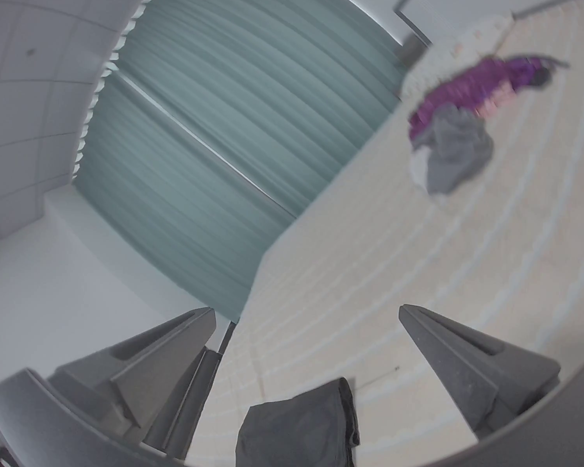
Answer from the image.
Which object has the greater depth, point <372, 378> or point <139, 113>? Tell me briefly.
Point <139, 113>.
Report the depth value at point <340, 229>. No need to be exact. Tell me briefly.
Estimated at 72 cm.
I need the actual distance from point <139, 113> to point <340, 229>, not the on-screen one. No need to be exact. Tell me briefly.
Roughly 208 cm in a straight line.
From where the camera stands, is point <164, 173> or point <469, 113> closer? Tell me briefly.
Point <469, 113>.
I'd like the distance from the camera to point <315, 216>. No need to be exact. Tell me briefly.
Roughly 110 cm from the viewpoint.
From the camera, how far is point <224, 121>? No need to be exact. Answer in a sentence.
I'd say 145 cm.
